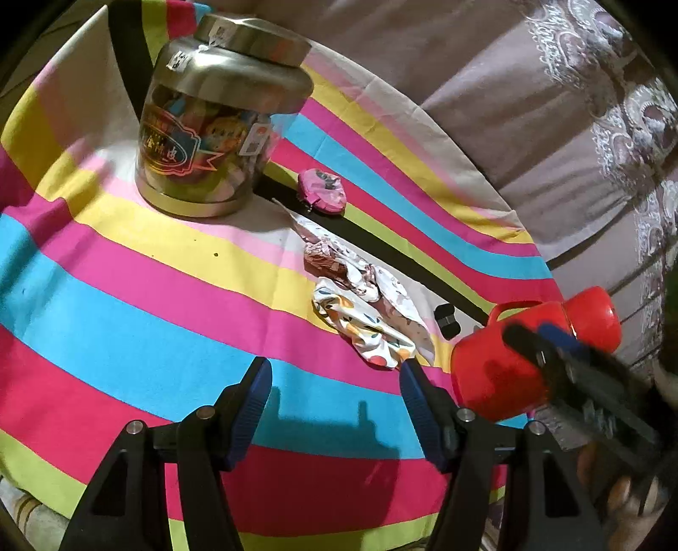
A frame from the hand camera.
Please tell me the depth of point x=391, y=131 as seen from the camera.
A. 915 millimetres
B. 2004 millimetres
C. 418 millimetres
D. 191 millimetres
C
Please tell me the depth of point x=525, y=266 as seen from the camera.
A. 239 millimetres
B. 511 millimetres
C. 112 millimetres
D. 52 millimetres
B
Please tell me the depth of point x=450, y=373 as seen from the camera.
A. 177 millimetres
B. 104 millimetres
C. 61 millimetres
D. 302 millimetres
D
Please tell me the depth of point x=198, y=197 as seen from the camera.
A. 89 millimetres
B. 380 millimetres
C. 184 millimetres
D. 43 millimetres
C
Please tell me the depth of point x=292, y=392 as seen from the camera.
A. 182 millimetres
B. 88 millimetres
A
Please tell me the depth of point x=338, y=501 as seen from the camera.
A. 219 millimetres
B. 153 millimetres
B
